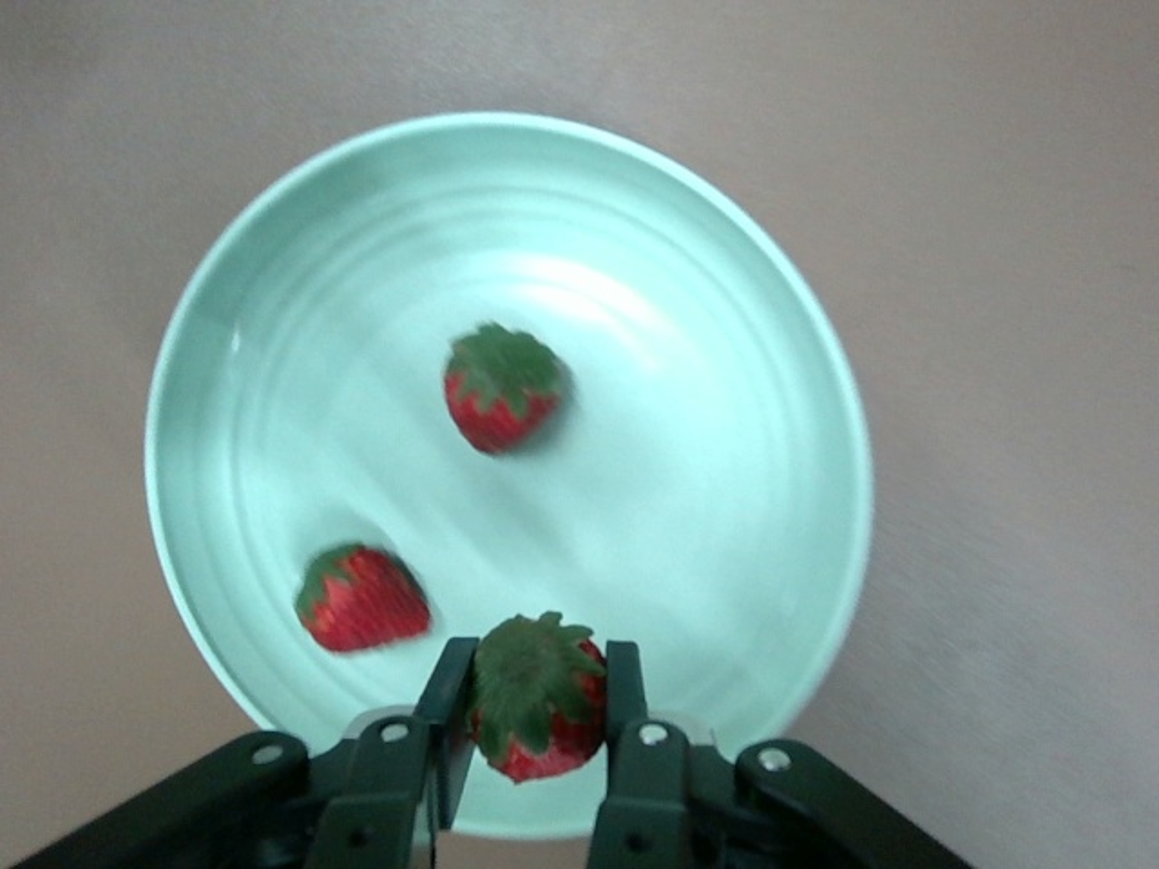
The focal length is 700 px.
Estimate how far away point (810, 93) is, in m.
0.186
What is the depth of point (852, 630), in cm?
20.9
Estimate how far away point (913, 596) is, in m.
0.205
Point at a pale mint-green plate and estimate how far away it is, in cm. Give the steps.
Location: (685, 515)
Edge pixels: (147, 430), (866, 436)
Span in the image = √((866 − 147)² + (436 − 430)²) = 719 px
Real span ≈ 19.5 cm
Depth = focal length × real span / span in the image = 700 × 19.5 / 719 = 19.0 cm
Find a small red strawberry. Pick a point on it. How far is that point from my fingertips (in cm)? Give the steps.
Where the fingertips would meet: pixel (541, 707), depth ≈ 16.4 cm
Small red strawberry: pixel (359, 598), depth ≈ 19.8 cm
Forward = object depth − fingertip depth = 19.8 − 16.4 = 3.4 cm
Right of the fingertips ≈ -5.4 cm
Down from the fingertips ≈ -1.8 cm
Total distance = √(forward² + right² + down²) = √(3.4² + (-5.4)² + (-1.8)²) = 6.6 cm
